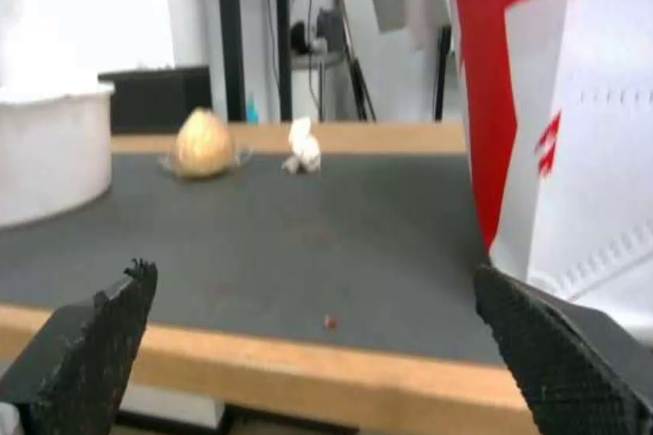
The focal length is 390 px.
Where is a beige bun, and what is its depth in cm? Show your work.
Position in the image: (205, 148)
Edges: (175, 148), (231, 137)
Span in the image = √((231 - 175)² + (148 - 137)²) = 57 px
Physical span ≈ 7.3 cm
Depth = focal length × physical span / span in the image = 390 × 7.3 / 57 = 49.9 cm
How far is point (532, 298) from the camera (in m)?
0.101
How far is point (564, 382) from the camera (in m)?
0.087
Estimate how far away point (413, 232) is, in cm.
34.8
